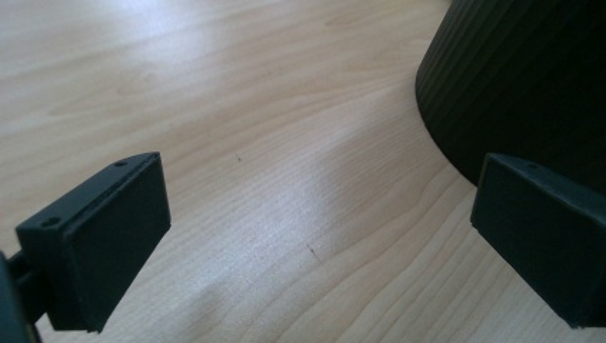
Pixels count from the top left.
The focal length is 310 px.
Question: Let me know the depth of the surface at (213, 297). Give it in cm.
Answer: Approximately 15.1 centimetres

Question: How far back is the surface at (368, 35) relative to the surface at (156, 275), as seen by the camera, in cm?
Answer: Approximately 12.8 centimetres

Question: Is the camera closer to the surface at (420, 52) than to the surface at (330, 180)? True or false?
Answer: False

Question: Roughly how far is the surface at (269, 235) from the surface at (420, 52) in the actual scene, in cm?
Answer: Approximately 21.8 centimetres

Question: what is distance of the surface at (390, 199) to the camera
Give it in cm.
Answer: Approximately 19.4 centimetres

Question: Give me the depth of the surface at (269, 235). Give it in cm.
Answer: Approximately 17.1 centimetres

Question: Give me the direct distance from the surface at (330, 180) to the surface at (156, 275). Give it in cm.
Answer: Approximately 10.9 centimetres

